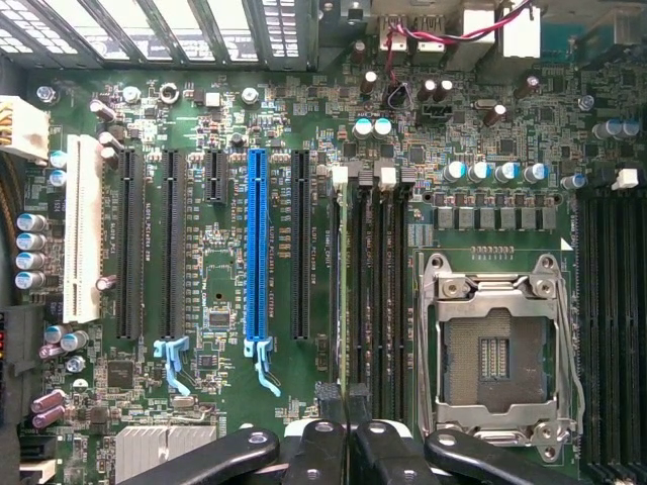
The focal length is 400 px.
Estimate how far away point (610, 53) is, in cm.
19.1
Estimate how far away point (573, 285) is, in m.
0.203
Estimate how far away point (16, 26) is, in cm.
16.5
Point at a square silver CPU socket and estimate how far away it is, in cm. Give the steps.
Location: (501, 349)
Edge pixels: (416, 356), (571, 359)
Span in the image = √((571 − 416)² + (359 − 356)²) = 155 px
True span ≈ 7.9 cm
Depth = focal length × true span / span in the image = 400 × 7.9 / 155 = 20.4 cm
